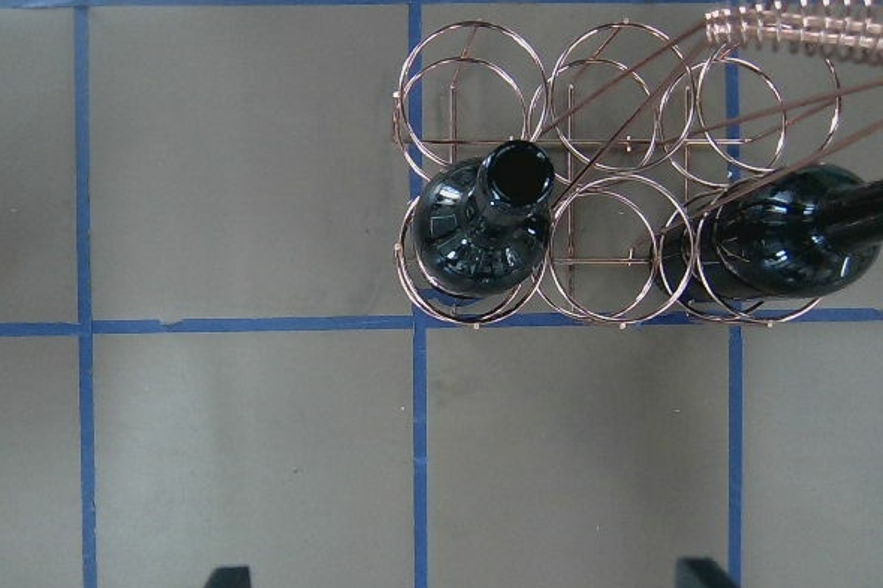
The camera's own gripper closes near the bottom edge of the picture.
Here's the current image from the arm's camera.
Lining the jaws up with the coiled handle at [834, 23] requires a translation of 10.6 centimeters to the right and 13.9 centimeters up.
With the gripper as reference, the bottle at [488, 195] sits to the right.
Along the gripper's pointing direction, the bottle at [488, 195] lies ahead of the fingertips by 11.2 centimeters.
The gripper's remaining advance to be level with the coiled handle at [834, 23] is 4.3 centimeters.
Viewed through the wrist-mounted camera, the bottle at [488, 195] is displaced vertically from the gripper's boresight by 9.7 centimeters up.
